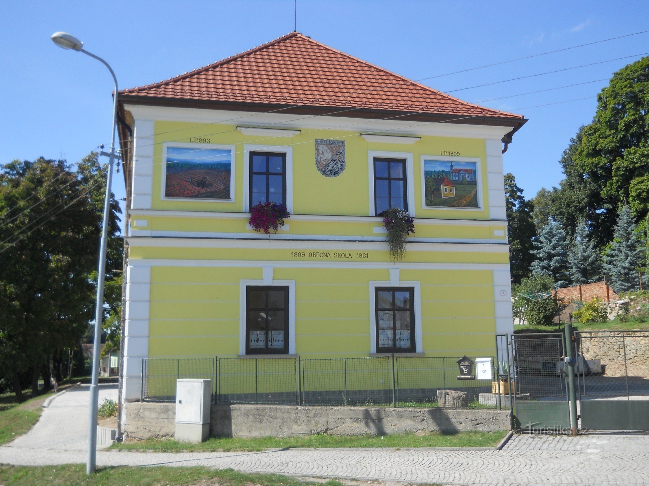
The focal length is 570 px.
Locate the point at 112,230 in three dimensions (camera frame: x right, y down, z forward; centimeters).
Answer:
(-1175, -67, 3166)

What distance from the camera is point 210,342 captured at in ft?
46.2

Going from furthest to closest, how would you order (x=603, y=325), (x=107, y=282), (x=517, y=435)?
(x=107, y=282)
(x=603, y=325)
(x=517, y=435)

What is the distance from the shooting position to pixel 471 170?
15.9m

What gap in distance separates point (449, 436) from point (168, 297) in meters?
7.27

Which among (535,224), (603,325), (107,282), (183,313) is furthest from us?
(535,224)

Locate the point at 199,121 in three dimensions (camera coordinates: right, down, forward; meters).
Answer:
(-3.25, -3.17, 14.88)

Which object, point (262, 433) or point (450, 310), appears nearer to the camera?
point (262, 433)

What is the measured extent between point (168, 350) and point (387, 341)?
5.51 meters

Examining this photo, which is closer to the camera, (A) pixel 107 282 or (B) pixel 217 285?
(B) pixel 217 285

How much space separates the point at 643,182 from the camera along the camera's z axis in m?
34.8

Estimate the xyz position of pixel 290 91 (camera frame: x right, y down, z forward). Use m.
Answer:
(-0.94, -4.22, 15.91)

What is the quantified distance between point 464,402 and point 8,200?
24.7 metres

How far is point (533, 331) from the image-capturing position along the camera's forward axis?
2709cm

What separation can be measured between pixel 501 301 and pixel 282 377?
619 cm

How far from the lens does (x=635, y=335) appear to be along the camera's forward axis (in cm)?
1133

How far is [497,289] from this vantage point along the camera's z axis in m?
15.4

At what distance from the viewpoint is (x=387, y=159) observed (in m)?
15.8

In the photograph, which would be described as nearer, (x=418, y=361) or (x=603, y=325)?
(x=418, y=361)

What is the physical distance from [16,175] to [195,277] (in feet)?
73.1

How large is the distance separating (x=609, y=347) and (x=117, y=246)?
2409 cm

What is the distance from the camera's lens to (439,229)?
1545cm

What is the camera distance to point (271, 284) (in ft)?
47.6
